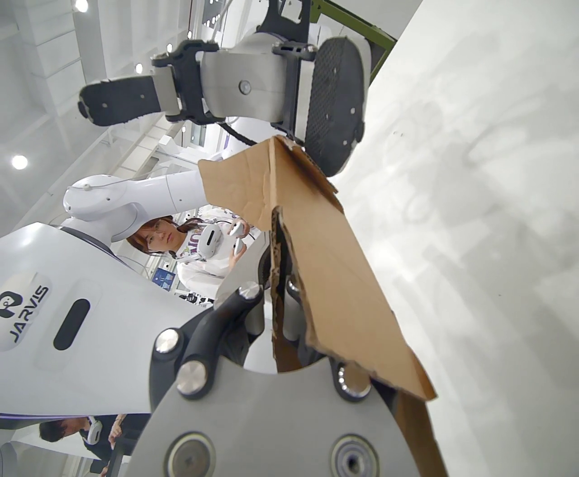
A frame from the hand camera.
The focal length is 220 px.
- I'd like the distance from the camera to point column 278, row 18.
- 163 mm
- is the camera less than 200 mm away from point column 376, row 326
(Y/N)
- Y
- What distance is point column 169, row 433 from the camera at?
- 47 mm
